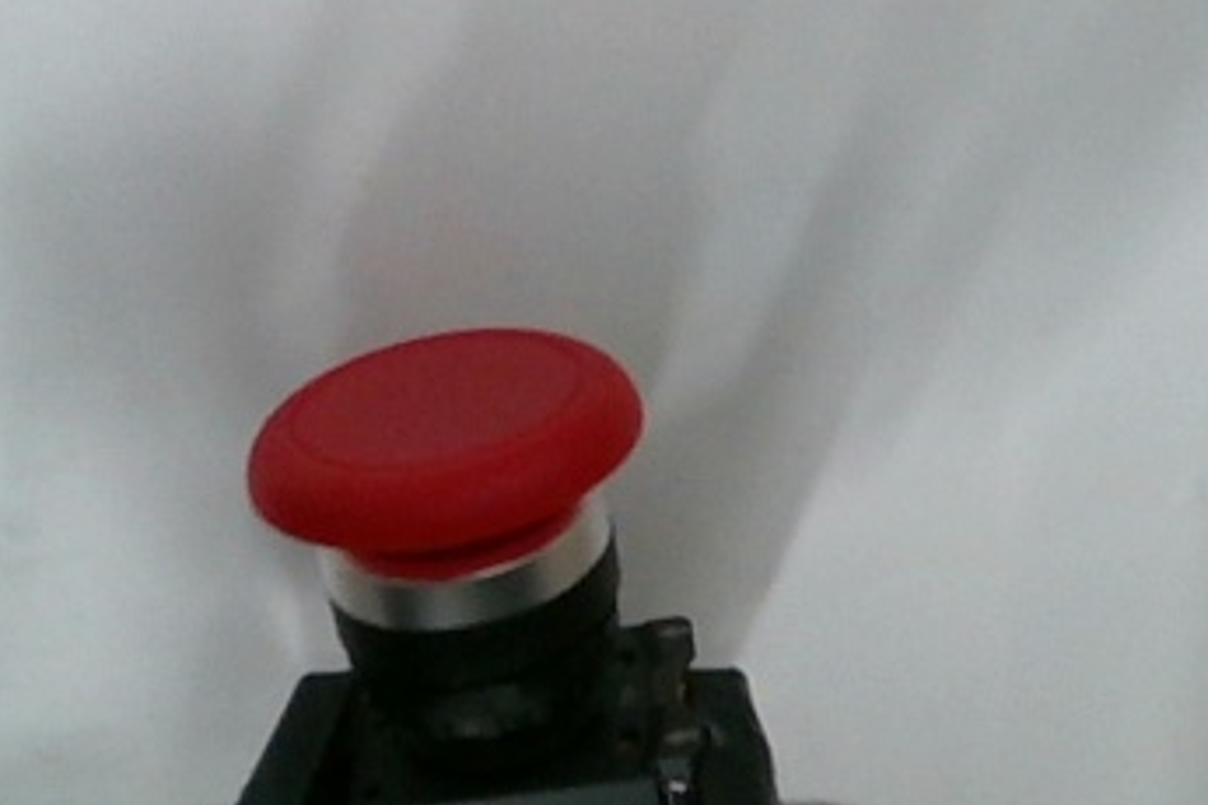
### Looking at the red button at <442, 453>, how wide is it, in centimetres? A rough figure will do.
Approximately 4 cm

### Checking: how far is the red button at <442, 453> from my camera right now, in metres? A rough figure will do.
Approximately 0.13 m

